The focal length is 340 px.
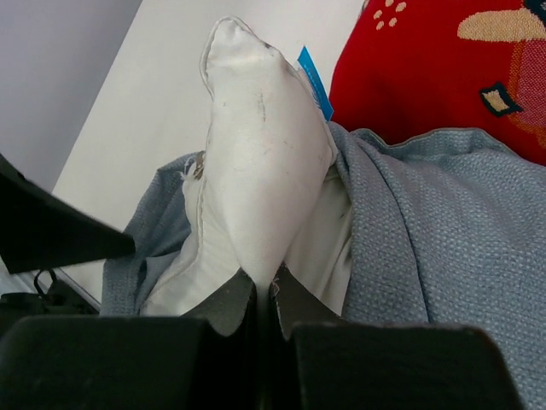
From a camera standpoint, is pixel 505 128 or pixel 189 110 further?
pixel 189 110

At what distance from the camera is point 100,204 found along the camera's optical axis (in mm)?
582

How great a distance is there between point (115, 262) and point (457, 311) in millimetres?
208

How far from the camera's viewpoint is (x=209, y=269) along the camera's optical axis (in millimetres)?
160

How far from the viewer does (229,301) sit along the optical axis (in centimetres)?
8.8

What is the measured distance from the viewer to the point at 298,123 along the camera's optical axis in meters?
0.146

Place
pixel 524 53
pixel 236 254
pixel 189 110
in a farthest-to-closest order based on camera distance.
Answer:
1. pixel 189 110
2. pixel 524 53
3. pixel 236 254

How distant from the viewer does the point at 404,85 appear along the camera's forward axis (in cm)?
24.1

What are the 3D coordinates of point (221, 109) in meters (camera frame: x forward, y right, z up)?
(0.151, -0.023, 0.044)

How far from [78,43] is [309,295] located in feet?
2.540

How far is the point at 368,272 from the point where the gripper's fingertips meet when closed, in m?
0.048

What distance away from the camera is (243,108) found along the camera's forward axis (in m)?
0.146

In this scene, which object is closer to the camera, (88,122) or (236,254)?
(236,254)

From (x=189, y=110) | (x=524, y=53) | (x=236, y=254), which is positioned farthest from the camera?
(x=189, y=110)

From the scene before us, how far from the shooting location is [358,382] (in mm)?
30

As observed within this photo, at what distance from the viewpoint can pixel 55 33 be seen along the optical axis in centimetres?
62.2

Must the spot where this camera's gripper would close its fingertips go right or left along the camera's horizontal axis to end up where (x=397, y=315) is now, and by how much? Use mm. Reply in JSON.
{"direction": "right", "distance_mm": 59}

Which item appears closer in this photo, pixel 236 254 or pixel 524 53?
pixel 236 254

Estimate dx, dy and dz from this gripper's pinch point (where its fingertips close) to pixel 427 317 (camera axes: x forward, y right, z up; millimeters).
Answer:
(3, 75, -30)

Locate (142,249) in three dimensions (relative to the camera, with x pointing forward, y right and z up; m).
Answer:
(0.235, -0.092, -0.030)

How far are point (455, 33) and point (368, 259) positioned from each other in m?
0.157

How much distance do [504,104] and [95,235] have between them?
0.908 feet

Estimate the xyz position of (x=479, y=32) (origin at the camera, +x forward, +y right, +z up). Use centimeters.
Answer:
(19.7, 12.3, 10.4)

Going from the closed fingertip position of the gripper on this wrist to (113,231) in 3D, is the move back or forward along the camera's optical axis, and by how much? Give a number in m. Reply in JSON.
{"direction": "forward", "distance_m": 0.076}

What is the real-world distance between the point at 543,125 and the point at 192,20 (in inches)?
22.27

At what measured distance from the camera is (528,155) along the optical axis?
8.67 inches

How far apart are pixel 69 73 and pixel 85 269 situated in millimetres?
400
